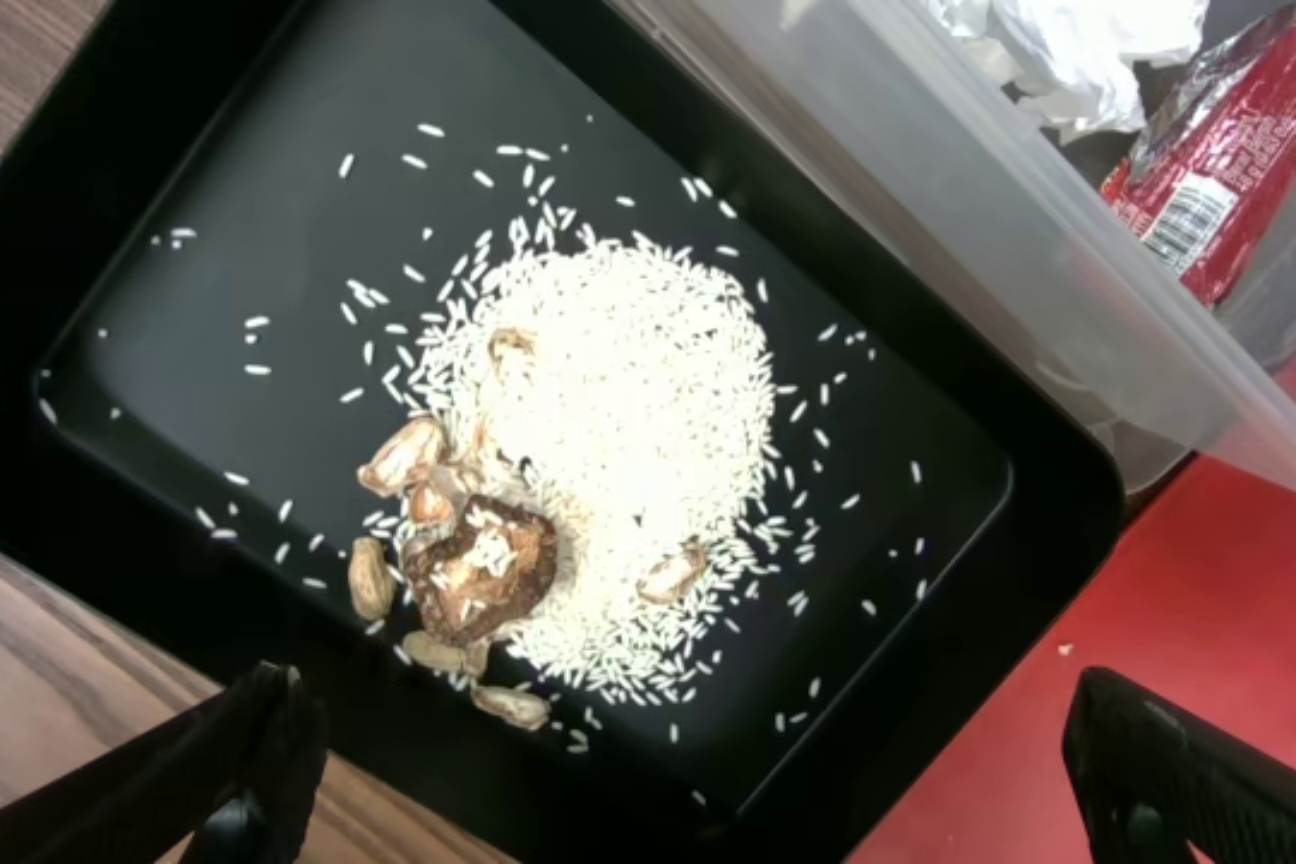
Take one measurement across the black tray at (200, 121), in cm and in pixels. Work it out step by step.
True span ≈ 27.1 cm
Edges: (34, 118), (987, 690)
Span in pixels = √((987 − 34)² + (690 − 118)²) = 1111 px
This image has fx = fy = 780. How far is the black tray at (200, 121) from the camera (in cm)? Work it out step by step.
Distance = focal length × true span / span in pixels = 780 × 27.1 / 1111 = 19.0 cm
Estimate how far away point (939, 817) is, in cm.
26.8
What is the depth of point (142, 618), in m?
0.20
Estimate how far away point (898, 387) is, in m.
0.24
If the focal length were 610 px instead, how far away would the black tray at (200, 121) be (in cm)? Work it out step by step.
Distance = focal length × true span / span in pixels = 610 × 27.1 / 1111 = 14.9 cm
